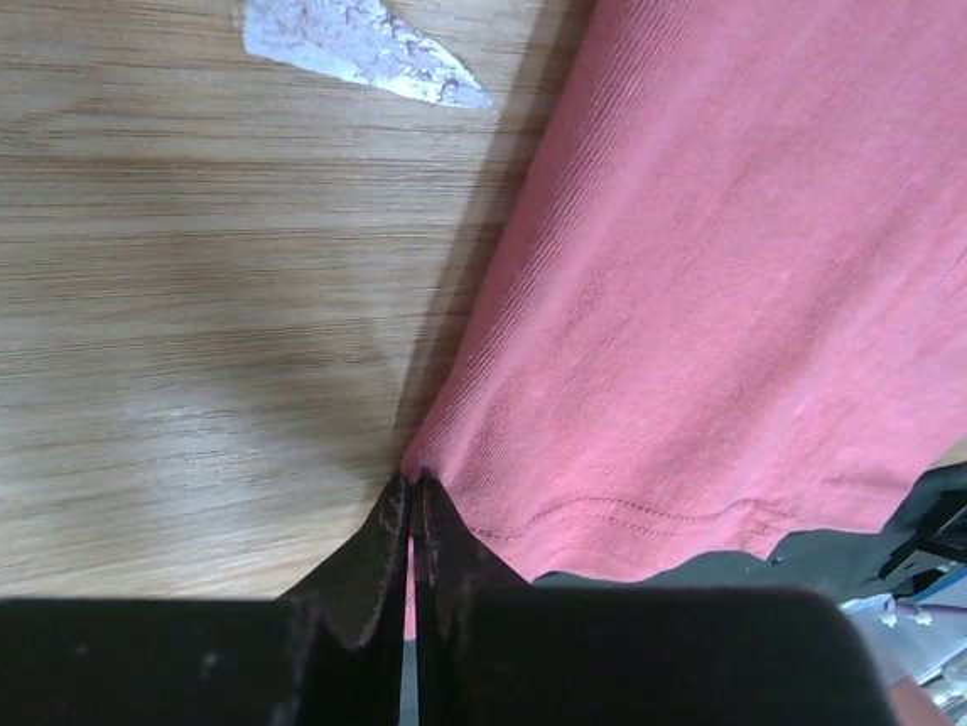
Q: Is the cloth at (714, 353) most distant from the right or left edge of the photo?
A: Left.
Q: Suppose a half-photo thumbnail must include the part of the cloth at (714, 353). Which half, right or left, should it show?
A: Right.
